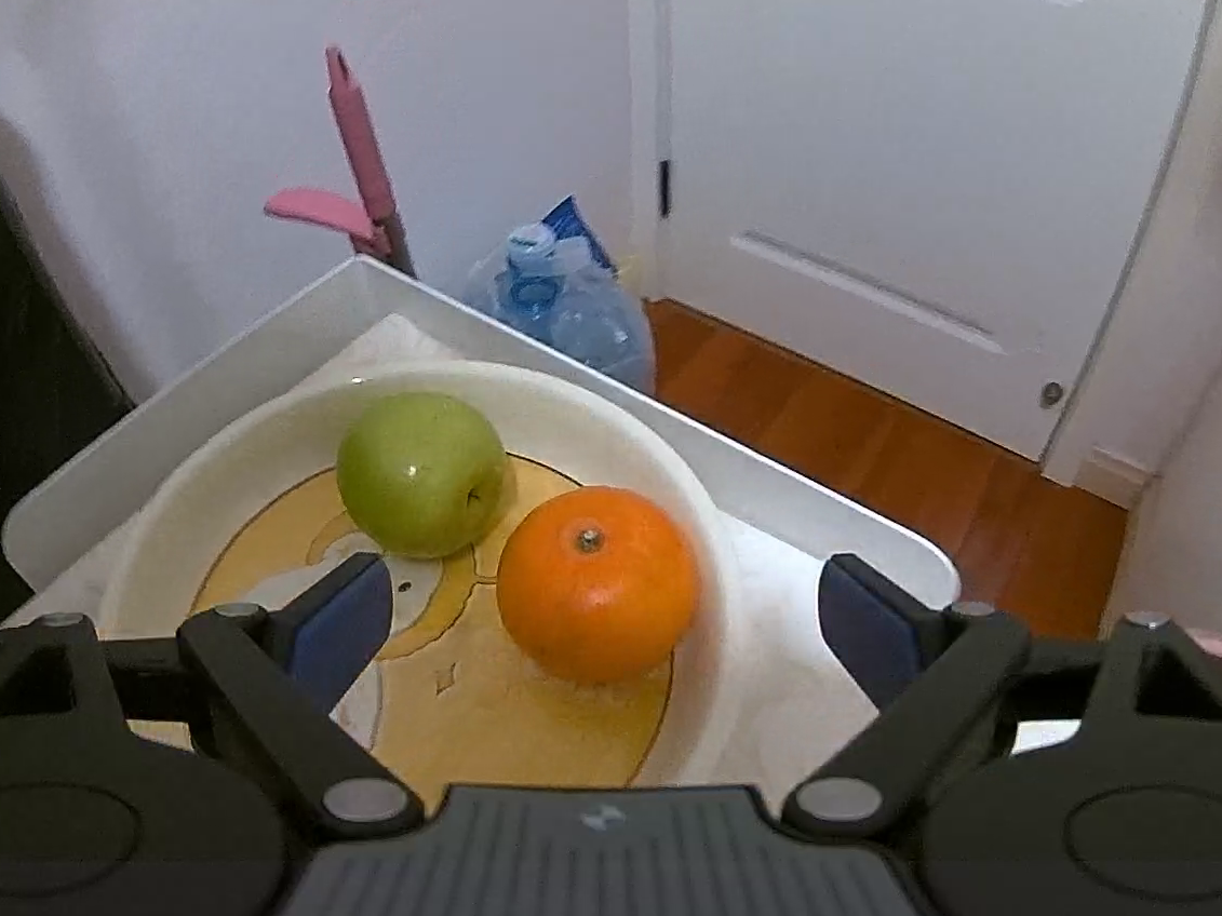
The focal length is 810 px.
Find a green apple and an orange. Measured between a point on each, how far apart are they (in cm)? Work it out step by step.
Green apple: at (424, 459), depth: about 23.7 cm
Orange: at (598, 571), depth: about 21.3 cm
Difference in the image plane: about 5.9 cm
Depth difference = 23.7 - 21.3 = 2.4 cm
Distance = sqrt(difference in the image plane^2 + depth difference^2) = sqrt(5.9^2 + 2.4^2) = 6.4 cm
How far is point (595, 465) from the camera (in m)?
0.28
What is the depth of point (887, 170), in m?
1.08
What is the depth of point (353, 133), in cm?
45.0
